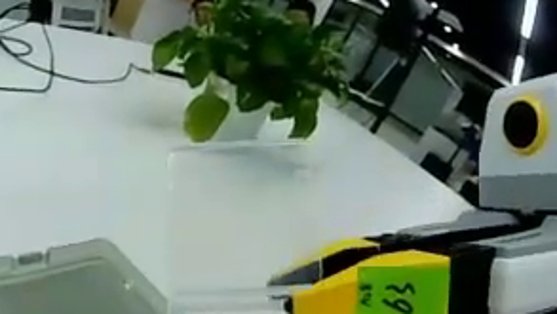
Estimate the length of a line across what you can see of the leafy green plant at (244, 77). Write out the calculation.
Real span ≈ 28.2 cm
Opposite edges: (187, 134), (303, 21)
Span in the image = √((303 - 187)² + (134 - 21)²) = 162 px
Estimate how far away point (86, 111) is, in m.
0.633
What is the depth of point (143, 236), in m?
0.430
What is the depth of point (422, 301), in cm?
11.0
